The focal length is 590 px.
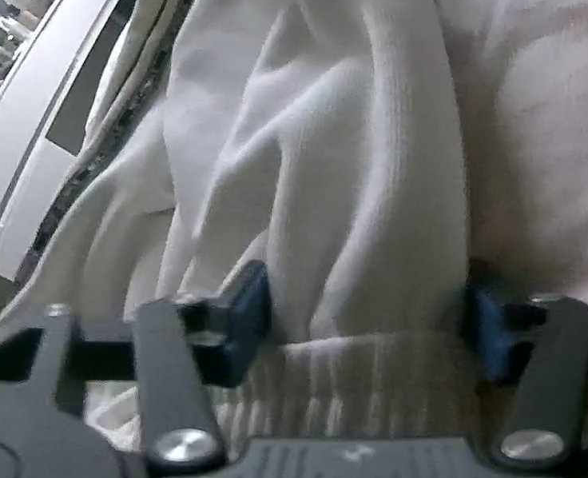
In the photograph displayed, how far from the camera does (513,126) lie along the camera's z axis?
0.172 m

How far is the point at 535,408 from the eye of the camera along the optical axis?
0.217 feet

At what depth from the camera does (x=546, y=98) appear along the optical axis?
0.543 feet

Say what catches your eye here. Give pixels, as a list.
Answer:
- sweatshirt (319, 54)

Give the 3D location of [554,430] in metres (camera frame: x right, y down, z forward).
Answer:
(0.029, 0.023, 0.062)

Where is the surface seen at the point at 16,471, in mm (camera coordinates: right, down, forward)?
(-30, 26, 56)

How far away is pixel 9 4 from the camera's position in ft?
5.305

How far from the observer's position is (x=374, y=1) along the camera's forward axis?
0.141 metres

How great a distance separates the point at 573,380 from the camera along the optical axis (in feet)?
0.230

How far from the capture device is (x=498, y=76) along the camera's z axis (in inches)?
7.34

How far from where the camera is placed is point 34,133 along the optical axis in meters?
1.317
